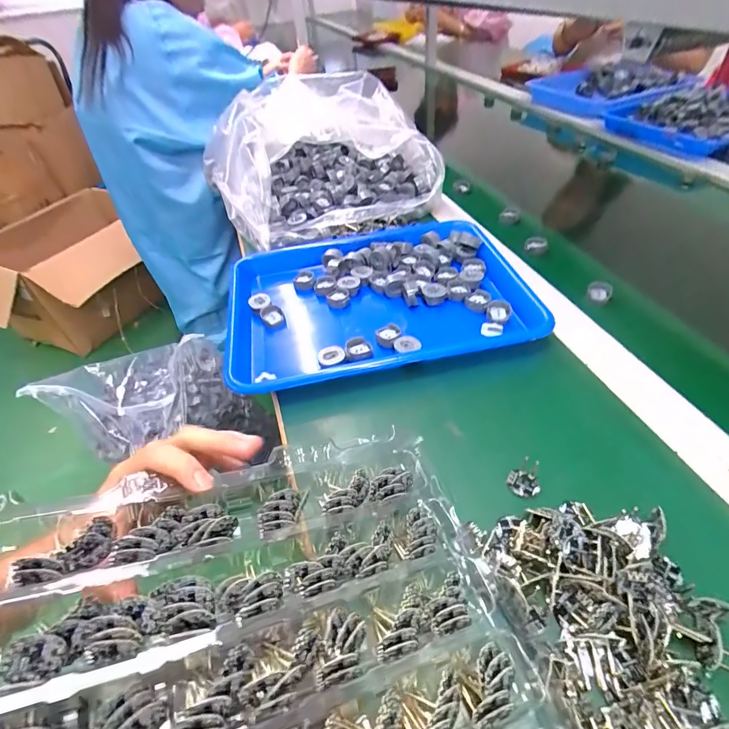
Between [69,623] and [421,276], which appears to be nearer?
[69,623]

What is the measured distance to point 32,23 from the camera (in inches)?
62.98

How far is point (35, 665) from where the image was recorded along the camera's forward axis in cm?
18.4

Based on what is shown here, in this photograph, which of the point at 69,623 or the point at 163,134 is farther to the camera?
the point at 163,134

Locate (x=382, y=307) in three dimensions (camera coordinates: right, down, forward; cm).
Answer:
(2.1, -6.9, 49.3)

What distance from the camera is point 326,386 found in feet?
1.330

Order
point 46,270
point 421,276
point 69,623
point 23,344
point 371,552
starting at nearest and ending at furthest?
1. point 69,623
2. point 371,552
3. point 421,276
4. point 46,270
5. point 23,344

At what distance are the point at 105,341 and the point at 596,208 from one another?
188.9 cm

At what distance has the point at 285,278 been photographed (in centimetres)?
55.5

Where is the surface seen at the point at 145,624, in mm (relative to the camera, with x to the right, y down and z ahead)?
(-110, 131, 205)

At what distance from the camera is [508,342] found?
410 millimetres

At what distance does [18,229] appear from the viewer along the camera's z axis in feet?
5.038

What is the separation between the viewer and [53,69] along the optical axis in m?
1.542

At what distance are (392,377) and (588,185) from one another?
131.8 centimetres

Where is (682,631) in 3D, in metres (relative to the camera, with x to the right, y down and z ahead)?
(0.179, 0.151, 0.229)

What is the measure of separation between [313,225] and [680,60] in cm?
111.0

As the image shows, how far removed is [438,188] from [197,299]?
2.810ft

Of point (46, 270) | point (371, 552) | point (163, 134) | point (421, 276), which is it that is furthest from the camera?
point (46, 270)

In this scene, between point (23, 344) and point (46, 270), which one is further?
point (23, 344)

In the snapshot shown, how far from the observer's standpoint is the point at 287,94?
2.206ft

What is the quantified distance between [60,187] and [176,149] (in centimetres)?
147.4

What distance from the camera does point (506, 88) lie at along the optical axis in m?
1.087

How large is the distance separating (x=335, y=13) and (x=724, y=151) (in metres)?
2.031
